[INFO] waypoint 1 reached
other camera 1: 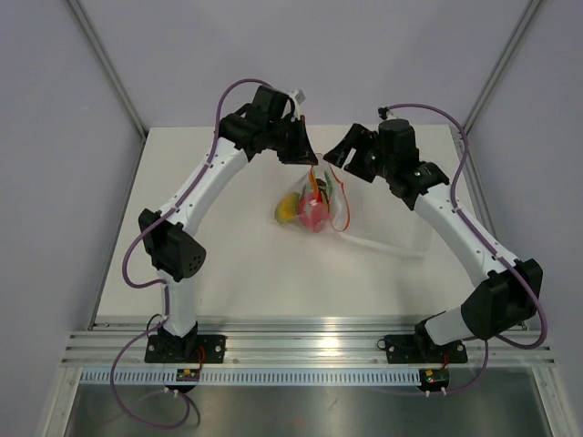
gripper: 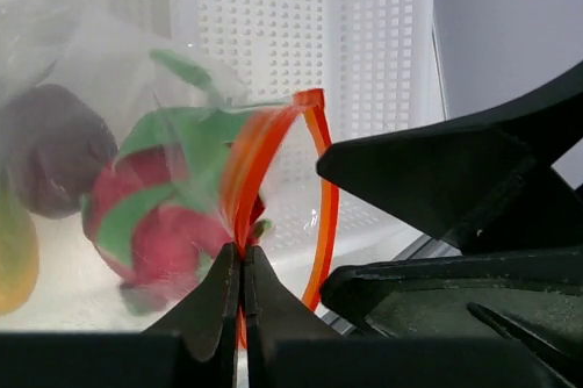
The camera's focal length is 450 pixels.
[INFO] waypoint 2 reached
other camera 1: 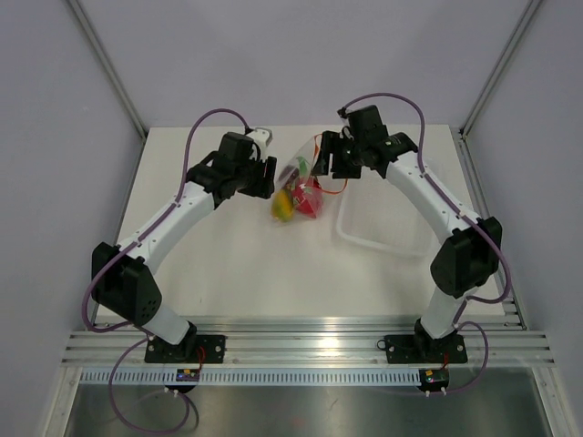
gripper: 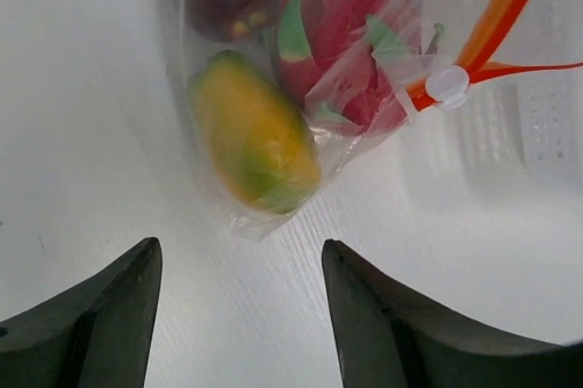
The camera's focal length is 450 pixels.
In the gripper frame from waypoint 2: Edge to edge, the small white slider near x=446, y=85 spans 1.5 centimetres.
